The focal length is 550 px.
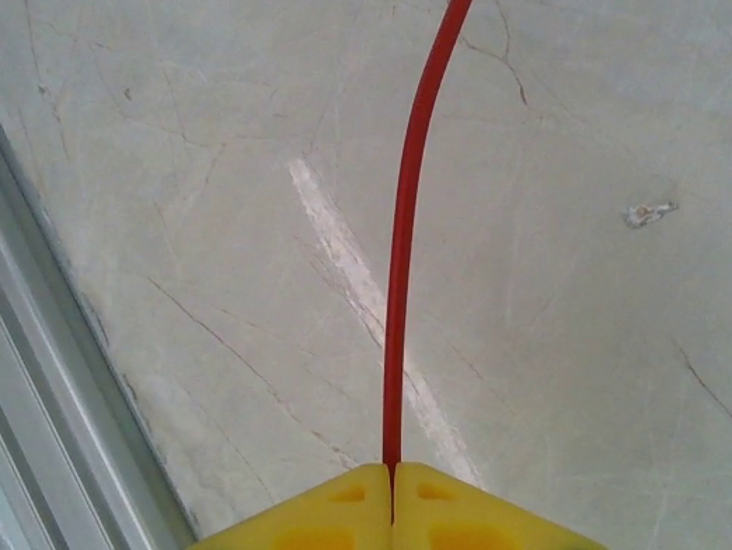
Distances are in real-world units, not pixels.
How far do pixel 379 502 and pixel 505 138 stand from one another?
9.1 cm

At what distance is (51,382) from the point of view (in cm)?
19.9

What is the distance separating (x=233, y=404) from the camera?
170mm

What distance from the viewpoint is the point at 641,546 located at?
5.04 inches

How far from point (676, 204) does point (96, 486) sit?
0.201 meters

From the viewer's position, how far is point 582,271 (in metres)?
0.128

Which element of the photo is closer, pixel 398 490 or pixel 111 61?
pixel 398 490

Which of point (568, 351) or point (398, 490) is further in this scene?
point (568, 351)

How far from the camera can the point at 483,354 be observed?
13.9 centimetres

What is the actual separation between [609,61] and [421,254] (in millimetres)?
62

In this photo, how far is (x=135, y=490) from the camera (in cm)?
18.8

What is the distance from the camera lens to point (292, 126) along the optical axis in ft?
0.503

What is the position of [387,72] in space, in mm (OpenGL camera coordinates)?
(6, 52, -142)

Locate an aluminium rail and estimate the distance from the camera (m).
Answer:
(25, 413), 0.206 m

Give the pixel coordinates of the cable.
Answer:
[403, 230]

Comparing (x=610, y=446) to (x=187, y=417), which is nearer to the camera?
(x=610, y=446)

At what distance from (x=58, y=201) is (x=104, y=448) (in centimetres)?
8.6

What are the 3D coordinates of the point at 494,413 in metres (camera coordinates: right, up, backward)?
(0.033, -0.035, -0.139)

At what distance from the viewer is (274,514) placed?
0.241 feet
